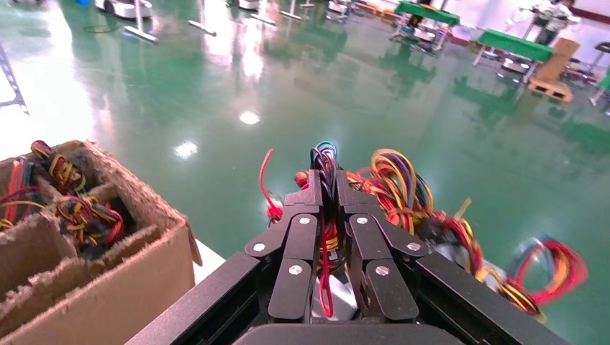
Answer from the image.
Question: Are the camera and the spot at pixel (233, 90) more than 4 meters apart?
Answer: nope

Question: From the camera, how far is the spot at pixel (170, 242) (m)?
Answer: approx. 0.38 meters

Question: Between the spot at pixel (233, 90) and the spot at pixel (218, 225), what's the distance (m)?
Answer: approx. 1.27 meters

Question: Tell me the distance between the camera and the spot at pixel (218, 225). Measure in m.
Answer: approx. 1.33 meters

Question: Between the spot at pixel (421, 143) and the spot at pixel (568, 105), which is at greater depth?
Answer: the spot at pixel (568, 105)

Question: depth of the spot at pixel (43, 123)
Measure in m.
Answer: approx. 1.66 meters

